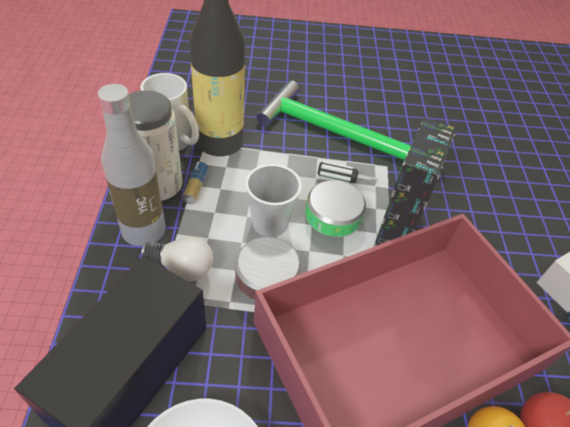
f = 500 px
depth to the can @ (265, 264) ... 64 centimetres
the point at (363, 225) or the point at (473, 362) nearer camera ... the point at (473, 362)
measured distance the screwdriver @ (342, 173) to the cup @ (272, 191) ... 13 centimetres
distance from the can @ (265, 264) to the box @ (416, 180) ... 21 centimetres
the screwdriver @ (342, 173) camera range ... 77 centimetres
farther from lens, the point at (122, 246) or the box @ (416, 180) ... the point at (122, 246)
